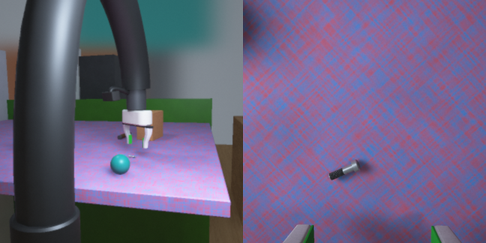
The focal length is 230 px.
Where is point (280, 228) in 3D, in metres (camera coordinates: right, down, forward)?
(-0.057, 0.073, 0.160)

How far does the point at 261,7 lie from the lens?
145 millimetres

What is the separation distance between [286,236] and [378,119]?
101 mm

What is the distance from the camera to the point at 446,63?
14.3cm

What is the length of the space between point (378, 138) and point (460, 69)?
6.6cm

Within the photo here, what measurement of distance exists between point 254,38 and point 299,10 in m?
0.03

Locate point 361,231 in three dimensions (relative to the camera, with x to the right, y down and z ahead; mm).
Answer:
(-2, 74, 157)

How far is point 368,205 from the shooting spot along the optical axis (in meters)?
0.15

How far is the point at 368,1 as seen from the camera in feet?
0.46

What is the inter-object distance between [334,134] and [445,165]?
0.243 feet

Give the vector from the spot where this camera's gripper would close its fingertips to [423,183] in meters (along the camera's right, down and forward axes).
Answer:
(0.034, -0.022, 0.023)

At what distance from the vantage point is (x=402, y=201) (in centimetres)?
15.4

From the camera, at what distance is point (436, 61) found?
0.469 ft

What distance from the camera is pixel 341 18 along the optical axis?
0.14 metres

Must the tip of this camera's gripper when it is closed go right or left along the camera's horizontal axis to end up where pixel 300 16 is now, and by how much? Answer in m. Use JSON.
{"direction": "left", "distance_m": 0.044}

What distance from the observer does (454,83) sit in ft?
0.47

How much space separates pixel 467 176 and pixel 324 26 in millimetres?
130

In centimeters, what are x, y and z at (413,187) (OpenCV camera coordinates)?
(3.2, 4.3, 15.2)

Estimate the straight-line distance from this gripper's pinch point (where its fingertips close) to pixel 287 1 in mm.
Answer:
145

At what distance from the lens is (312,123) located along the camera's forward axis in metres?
0.15

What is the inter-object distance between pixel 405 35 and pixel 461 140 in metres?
0.07
